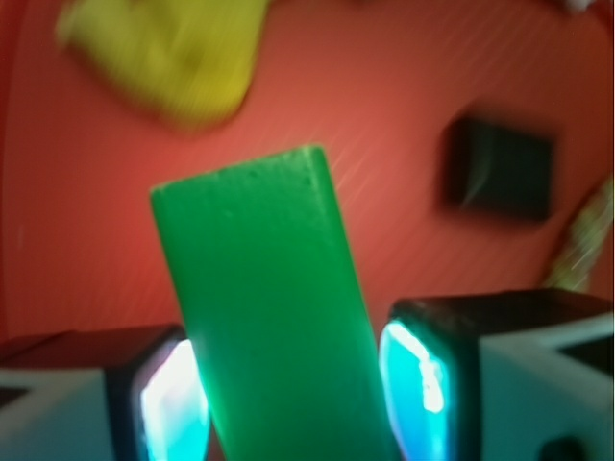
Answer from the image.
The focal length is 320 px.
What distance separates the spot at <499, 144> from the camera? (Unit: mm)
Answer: 129
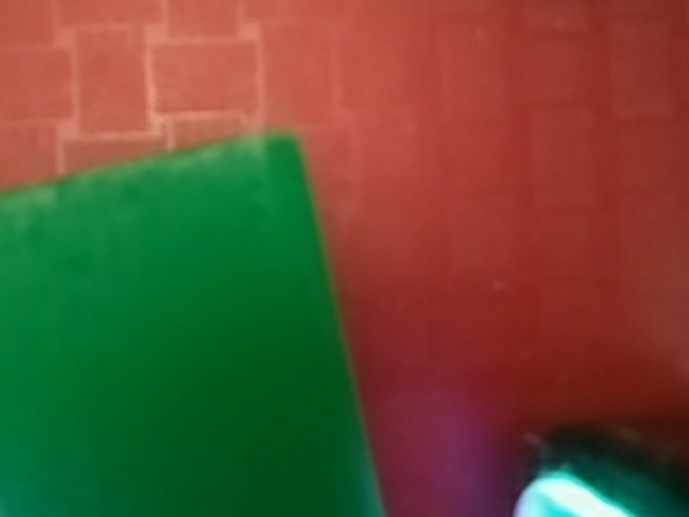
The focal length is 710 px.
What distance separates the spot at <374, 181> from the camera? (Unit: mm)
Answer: 67
